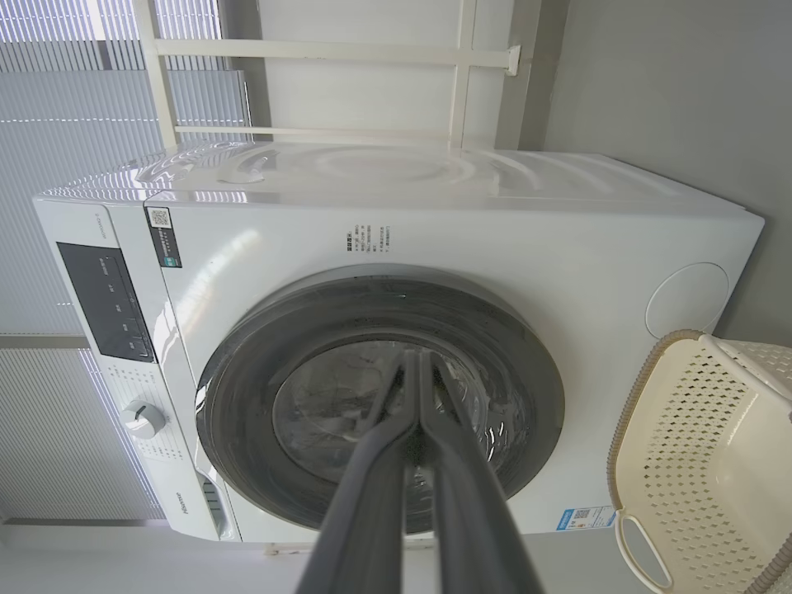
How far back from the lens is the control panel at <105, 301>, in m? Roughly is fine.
0.46 m.
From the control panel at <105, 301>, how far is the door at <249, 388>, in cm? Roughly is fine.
19 cm.
